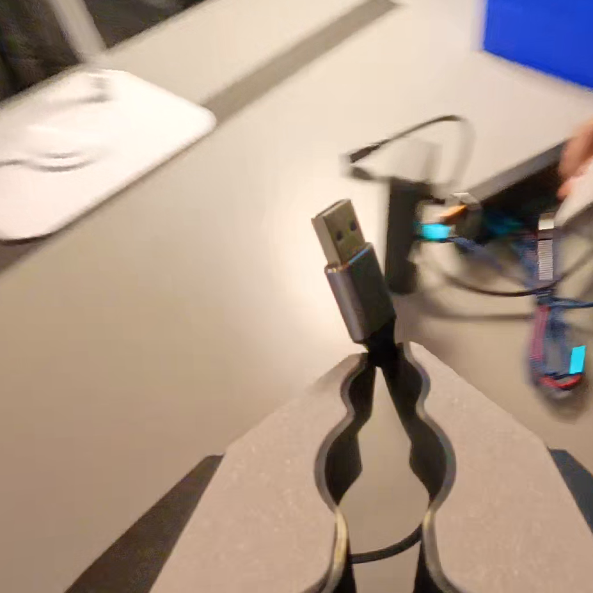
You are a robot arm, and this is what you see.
**Question:** Let me check the distance from the dark hub seen at (513, 185) to the surface at (188, 50). Answer in centimetres. Tell me briefly.
**Answer:** 43.4cm

**Question:** Depth of the dark hub seen at (513, 185) from the viewer in centimetres? Tell me briefly.
**Answer:** I'd estimate 41.7cm.

**Question:** What's the depth to the surface at (28, 17) in centimetres? Tell me briefly.
**Answer:** Approximately 270.1cm.

**Question:** State how much farther from the camera the surface at (300, 34) is than the surface at (58, 257). Answer in centimetres. Tell me briefly.
**Answer:** That's about 23.3cm.

**Question:** The surface at (28, 17) and the surface at (58, 257): distance in centimetres? Tell me briefly.
**Answer:** It's about 261.7cm.

